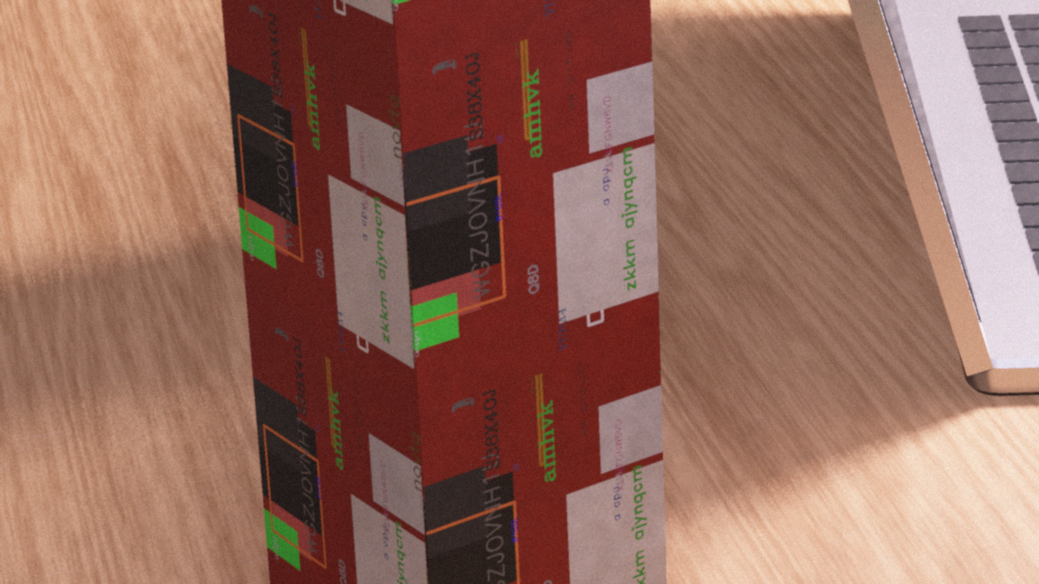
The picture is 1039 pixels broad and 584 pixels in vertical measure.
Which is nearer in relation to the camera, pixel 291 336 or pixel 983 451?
pixel 291 336

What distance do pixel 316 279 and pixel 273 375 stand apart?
40mm

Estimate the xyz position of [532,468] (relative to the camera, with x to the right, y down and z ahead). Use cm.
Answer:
(0.3, 4.0, 74.1)

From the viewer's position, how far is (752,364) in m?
0.981

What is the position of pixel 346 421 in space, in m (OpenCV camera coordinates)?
(-0.040, 0.030, 0.747)

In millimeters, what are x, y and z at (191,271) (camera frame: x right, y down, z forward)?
(-108, -7, 1065)

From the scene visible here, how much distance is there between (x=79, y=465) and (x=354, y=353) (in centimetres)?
22.5

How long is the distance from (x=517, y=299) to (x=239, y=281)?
34.6 cm

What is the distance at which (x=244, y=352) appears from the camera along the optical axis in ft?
3.296

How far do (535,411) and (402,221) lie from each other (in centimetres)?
6.3

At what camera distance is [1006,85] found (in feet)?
3.789

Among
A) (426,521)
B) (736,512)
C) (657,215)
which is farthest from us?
(657,215)

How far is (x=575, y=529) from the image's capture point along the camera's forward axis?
29.69 inches

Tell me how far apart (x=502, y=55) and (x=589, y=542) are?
0.414ft

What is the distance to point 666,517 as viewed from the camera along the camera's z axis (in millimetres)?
893

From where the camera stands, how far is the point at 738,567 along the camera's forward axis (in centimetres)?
86.5

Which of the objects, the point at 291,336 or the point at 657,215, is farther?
the point at 657,215

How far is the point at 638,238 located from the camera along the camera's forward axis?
73.7 cm

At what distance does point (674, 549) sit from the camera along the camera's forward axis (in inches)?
34.47

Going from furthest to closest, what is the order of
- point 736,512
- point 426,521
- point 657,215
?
point 657,215
point 736,512
point 426,521

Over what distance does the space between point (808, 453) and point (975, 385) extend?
62 millimetres

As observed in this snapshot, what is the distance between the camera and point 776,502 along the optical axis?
898mm

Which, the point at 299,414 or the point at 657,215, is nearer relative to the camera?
the point at 299,414
